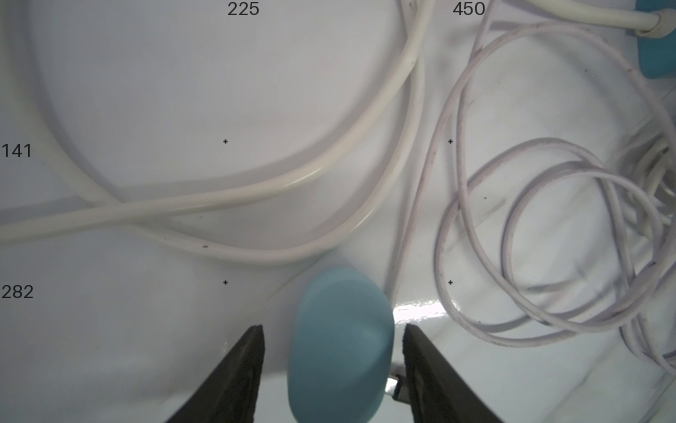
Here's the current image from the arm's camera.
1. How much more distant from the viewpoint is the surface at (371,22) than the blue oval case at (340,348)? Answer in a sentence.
How much farther the surface at (371,22) is than the blue oval case at (340,348) from the camera: 2.7 centimetres.
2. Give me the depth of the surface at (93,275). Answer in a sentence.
The distance from the camera to the surface at (93,275) comes out to 9.4 centimetres.
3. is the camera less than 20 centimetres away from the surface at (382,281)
Yes.
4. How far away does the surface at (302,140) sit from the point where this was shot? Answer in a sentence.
The camera is separated from the surface at (302,140) by 10.4 centimetres.
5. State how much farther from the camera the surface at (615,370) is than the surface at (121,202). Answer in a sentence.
Depth-wise, the surface at (615,370) exceeds the surface at (121,202) by 4.7 centimetres.
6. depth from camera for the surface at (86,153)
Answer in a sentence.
From the lens, the surface at (86,153) is about 9.1 centimetres away.
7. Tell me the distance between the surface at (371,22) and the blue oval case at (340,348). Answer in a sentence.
A string stretched from the surface at (371,22) to the blue oval case at (340,348) would measure 12.6 centimetres.
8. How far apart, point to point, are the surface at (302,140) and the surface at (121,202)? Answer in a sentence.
Measured point to point, the surface at (302,140) and the surface at (121,202) are 7.6 centimetres apart.
